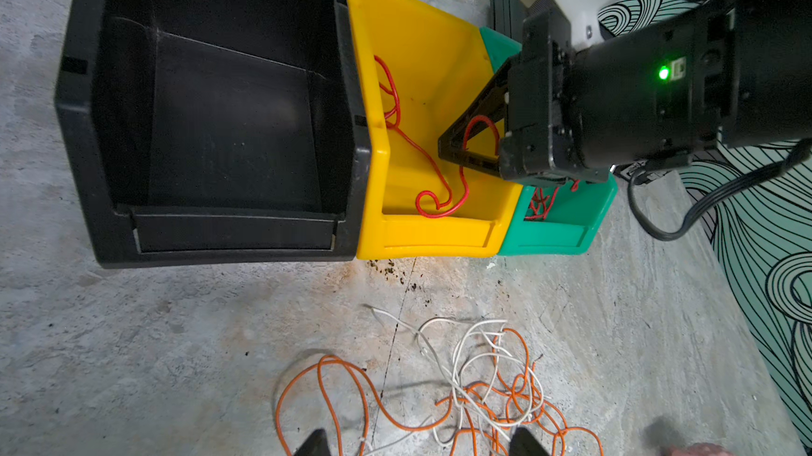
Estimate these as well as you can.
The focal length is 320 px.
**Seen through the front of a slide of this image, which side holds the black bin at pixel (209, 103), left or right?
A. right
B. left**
B

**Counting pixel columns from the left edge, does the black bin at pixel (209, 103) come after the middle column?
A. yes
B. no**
B

